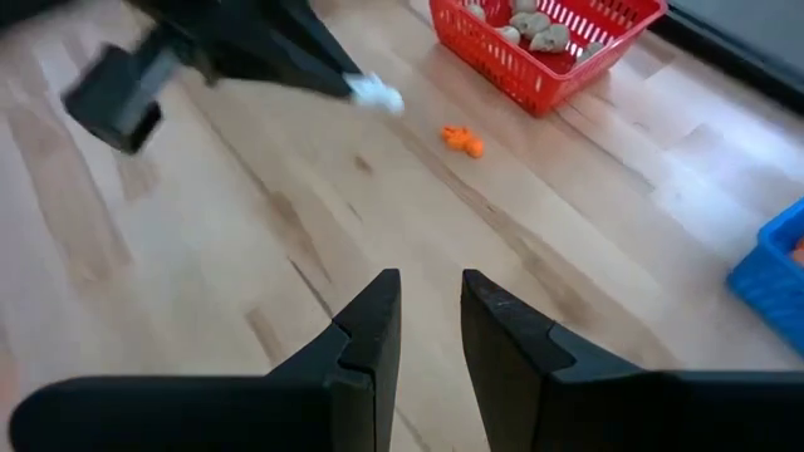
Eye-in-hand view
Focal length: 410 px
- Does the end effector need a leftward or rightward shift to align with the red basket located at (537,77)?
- Right.
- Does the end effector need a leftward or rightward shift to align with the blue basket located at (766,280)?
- Right.
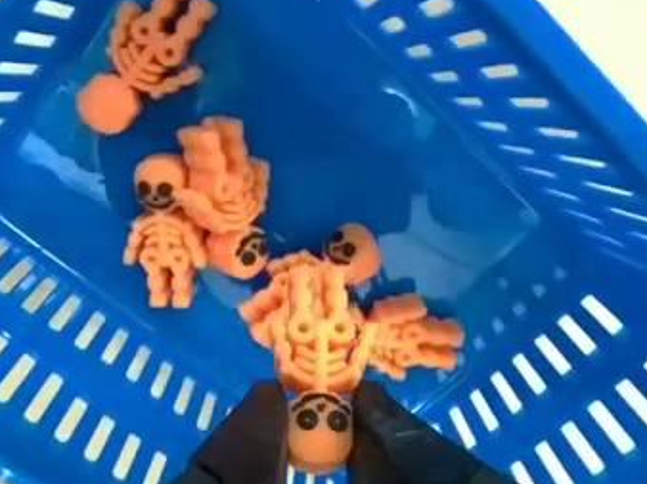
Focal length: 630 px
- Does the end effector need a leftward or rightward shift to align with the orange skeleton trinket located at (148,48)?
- Left.
